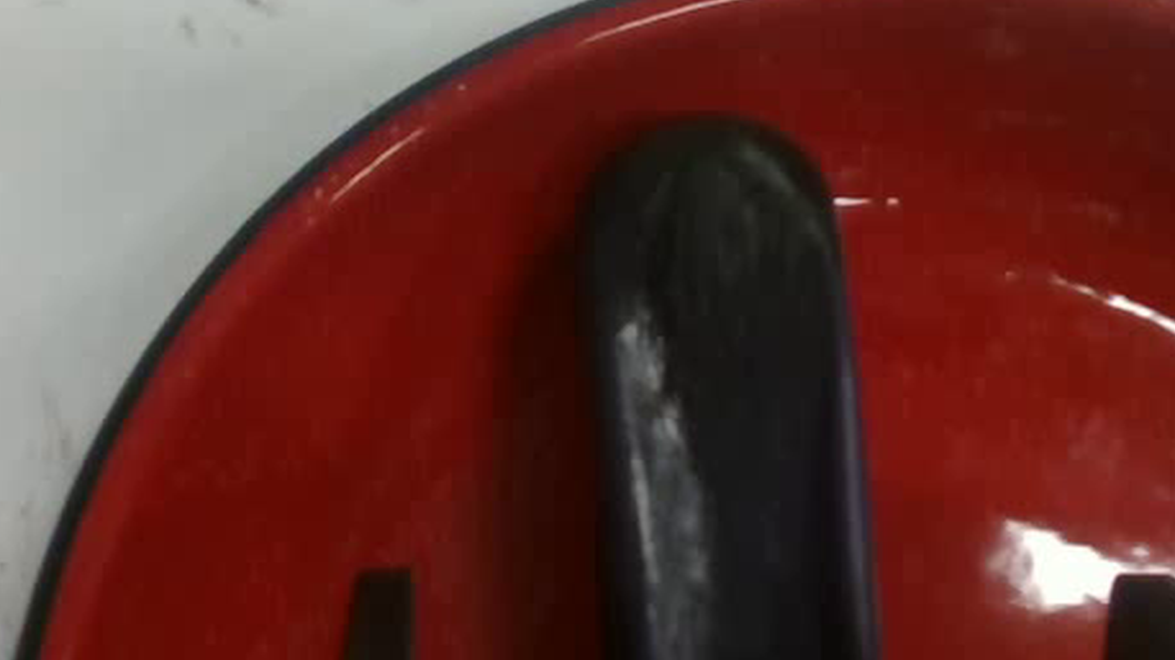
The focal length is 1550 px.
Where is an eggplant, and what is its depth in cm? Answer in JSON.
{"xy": [737, 491], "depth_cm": 20.7}
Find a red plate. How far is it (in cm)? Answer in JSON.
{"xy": [316, 463], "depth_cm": 22.8}
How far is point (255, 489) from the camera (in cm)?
22.2
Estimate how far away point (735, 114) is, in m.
0.232
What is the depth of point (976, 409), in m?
0.243
